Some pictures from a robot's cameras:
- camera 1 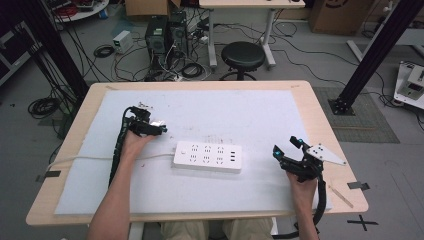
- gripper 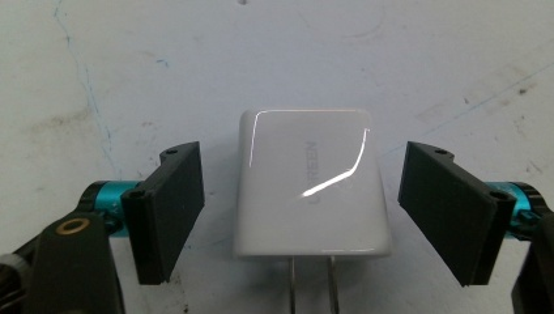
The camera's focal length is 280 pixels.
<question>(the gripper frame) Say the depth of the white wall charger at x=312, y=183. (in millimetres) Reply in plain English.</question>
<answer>Roughly 87 millimetres from the viewpoint.</answer>
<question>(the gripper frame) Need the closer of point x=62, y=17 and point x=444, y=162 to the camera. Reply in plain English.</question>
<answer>Closer: point x=444, y=162</answer>
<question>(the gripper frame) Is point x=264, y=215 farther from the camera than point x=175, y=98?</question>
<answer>No</answer>
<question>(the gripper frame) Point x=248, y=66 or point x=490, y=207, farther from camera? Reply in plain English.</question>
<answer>Point x=248, y=66 is the more distant one.</answer>
